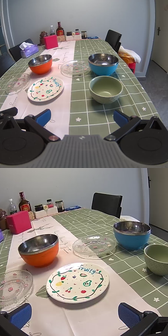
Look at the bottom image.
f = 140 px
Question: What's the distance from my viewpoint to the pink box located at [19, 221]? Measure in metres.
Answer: 0.770 metres.

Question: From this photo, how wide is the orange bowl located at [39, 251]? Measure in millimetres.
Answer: 114 millimetres.

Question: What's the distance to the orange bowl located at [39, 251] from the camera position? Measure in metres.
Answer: 0.367 metres.

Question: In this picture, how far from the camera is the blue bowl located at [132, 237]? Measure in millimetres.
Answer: 382 millimetres.

